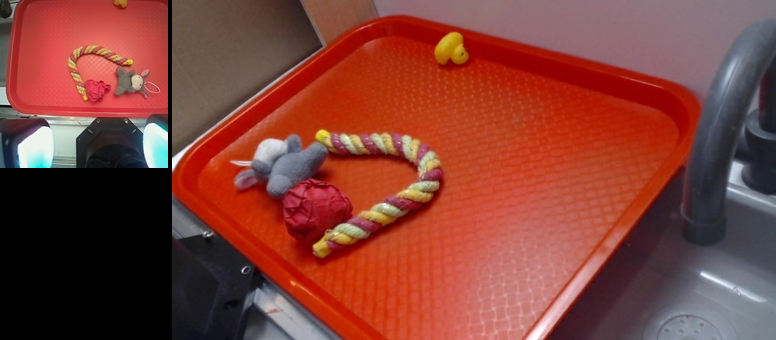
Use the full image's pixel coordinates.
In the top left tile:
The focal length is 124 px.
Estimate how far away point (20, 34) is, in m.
0.297
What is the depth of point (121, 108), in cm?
27.9
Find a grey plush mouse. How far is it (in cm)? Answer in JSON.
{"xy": [130, 82], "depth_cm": 25.6}
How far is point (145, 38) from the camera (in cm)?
28.9
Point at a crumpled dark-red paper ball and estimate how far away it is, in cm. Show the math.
Location: (96, 90)
Opposite edges: (85, 91), (110, 88)
Size in the image = √((110 − 85)² + (91 − 88)²) = 25 px
Actual size ≈ 5.3 cm
Distance = focal length × actual size ÷ size in the image = 124 × 5.3 ÷ 25 = 26.3 cm
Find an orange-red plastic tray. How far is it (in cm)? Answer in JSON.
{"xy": [56, 39], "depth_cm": 29.4}
